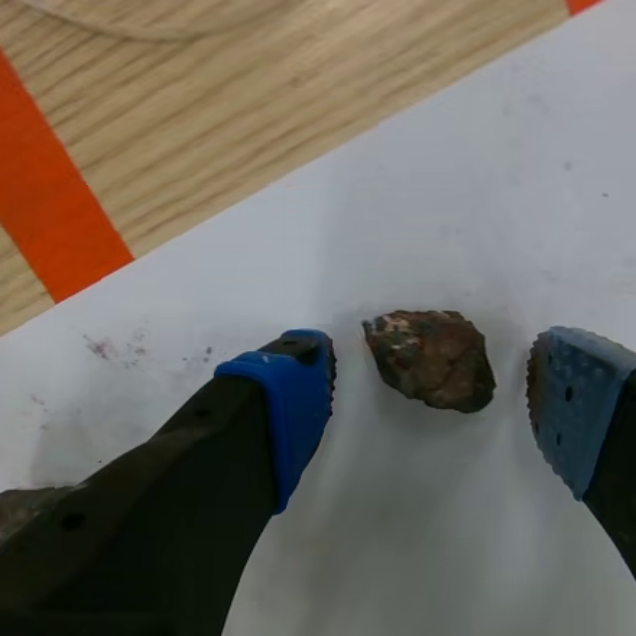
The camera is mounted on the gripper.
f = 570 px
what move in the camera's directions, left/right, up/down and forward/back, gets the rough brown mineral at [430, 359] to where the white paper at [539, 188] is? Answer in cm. Right: 2.3 centimetres, then up: 3.4 centimetres, then forward: 1.1 centimetres.
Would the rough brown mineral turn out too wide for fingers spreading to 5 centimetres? Nope.
